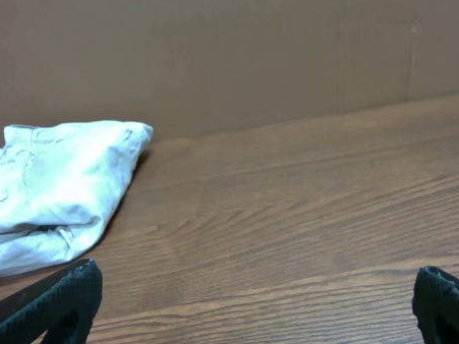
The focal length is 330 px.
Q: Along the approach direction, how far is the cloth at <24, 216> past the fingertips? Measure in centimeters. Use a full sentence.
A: The along-axis distance from the fingertips to the cloth at <24, 216> works out to 22.0 centimeters.
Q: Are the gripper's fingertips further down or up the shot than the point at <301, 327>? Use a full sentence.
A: The gripper's fingertips are further up in the shot.
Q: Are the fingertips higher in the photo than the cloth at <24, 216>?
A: No.
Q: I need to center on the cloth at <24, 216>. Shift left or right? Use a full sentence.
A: The cloth at <24, 216> is positioned to the gripper's left.
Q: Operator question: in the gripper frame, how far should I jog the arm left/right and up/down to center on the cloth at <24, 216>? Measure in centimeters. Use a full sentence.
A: Aligning the claw with the cloth at <24, 216> in the gripper's frame takes 25.3 centimeters to the left and 13.6 centimeters down.
